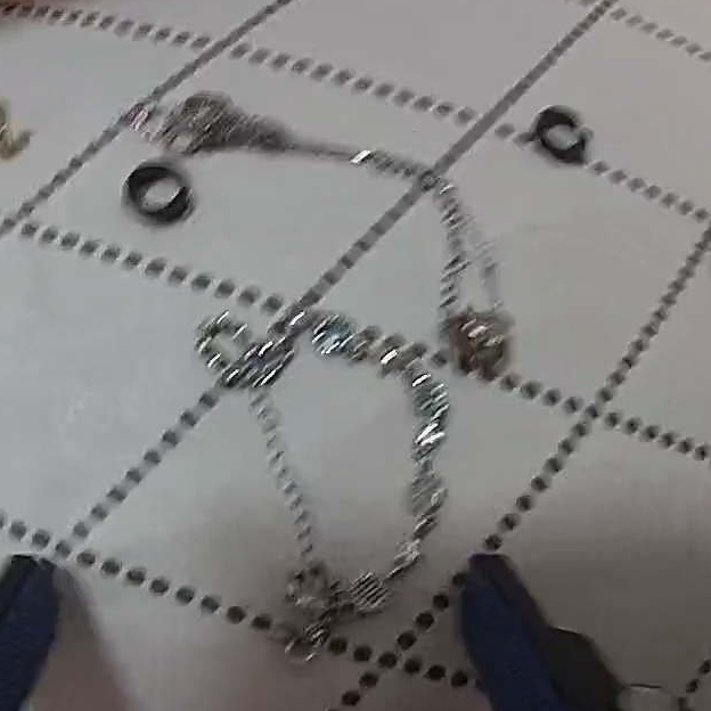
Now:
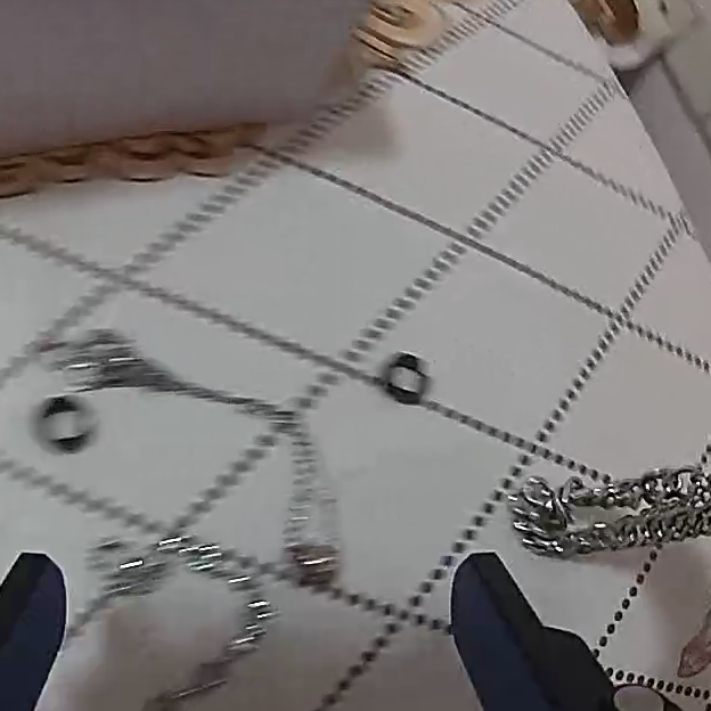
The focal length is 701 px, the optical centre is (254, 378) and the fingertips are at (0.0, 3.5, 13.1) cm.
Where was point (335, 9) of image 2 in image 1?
out of view
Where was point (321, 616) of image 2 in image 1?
[492, 412]
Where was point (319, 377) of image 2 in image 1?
[458, 134]
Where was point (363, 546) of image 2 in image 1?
[535, 322]
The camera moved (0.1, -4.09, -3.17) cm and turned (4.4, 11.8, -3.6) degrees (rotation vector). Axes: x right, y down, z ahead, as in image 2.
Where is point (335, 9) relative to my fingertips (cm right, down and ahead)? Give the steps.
In image 1: out of view, so can't triangulate
Estimated depth: about 16.3 cm
Right of the camera: about 2.1 cm
Down from the camera: about -9.6 cm
From the fingertips = (right, down, depth) - fingertips = (2.1, -9.6, 16.3) - (0.0, 3.5, 13.1) = (2.1, -13.1, 3.2) cm
Between the fingers? no
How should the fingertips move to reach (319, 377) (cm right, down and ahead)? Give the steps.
In image 1: (458, 134)
Lens distortion: too large to triangulate
Estimated depth: about 18.7 cm
Right of the camera = (x - centre x) * depth / focal length = (319 - 254) * 18.7 / 701 = 1.7 cm
Down from the camera = (y - centre y) * depth / focal length = (377 - 378) * 18.7 / 701 = 0.0 cm
From the fingertips = (right, down, depth) - fingertips = (1.7, 0.0, 18.7) - (0.0, 3.5, 13.1) = (1.7, -3.5, 5.6) cm
Between the fingers? no
